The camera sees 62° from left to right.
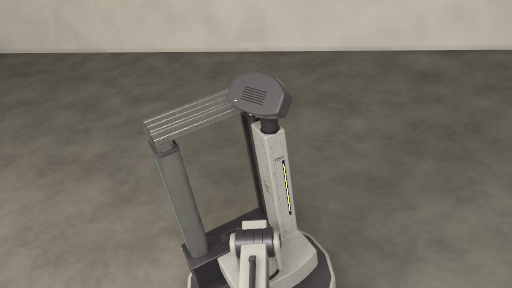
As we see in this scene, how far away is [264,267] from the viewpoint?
143.7 centimetres

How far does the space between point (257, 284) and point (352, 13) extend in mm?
2916

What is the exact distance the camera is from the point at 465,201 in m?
2.240

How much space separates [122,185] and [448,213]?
196.4cm

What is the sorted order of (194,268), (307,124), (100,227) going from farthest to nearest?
(307,124)
(100,227)
(194,268)

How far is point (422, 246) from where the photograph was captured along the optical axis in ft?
6.726

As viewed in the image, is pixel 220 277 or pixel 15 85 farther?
pixel 15 85

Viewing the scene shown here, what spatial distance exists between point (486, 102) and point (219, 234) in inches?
86.83

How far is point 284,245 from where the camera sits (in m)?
1.691

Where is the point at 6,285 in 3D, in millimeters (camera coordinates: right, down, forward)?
(-1316, 747, 2230)

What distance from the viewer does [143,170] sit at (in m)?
2.873

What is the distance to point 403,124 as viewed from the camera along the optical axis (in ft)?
9.409

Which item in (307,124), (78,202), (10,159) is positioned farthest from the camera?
(10,159)

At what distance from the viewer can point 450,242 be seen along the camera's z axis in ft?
6.710

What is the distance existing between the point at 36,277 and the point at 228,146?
139.0 cm

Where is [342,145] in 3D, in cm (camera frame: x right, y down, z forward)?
(56.9, 1.0, 277.9)

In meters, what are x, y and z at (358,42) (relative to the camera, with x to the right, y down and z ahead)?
(0.928, -0.919, 3.828)

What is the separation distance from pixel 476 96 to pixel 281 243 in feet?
7.168

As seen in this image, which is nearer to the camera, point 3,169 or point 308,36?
point 3,169

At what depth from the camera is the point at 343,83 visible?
3.433 metres

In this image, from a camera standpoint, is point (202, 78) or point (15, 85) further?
point (15, 85)

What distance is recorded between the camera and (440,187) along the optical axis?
234.8 centimetres

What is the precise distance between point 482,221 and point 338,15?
2257mm
